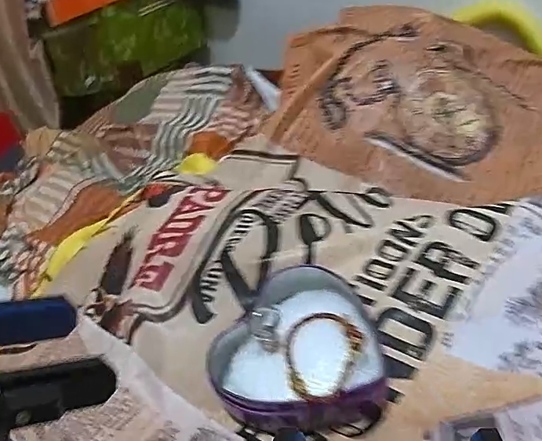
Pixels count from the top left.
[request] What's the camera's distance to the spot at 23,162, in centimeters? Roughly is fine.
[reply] Around 98 centimeters.
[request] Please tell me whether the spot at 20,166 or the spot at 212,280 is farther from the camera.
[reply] The spot at 20,166.
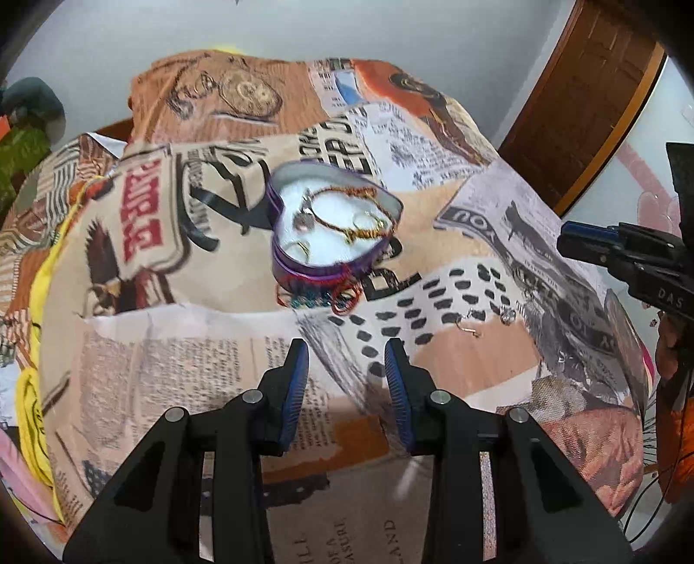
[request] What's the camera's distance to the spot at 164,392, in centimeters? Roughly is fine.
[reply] Around 11 centimeters.
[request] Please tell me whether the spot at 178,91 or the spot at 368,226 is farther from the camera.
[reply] The spot at 178,91.
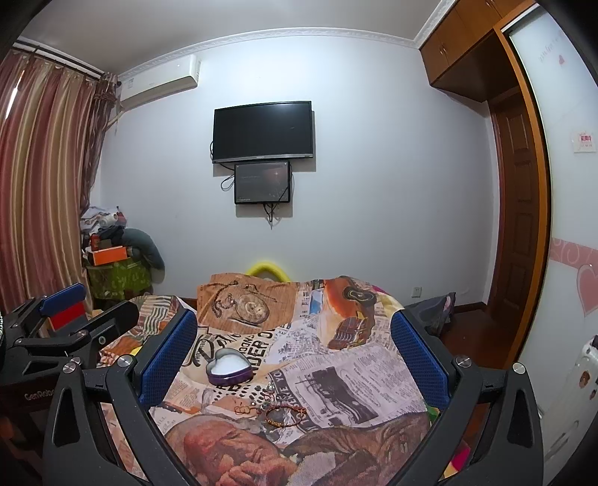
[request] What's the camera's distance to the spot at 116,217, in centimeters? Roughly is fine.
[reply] Around 146 centimeters.
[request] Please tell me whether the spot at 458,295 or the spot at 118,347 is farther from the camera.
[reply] The spot at 458,295.
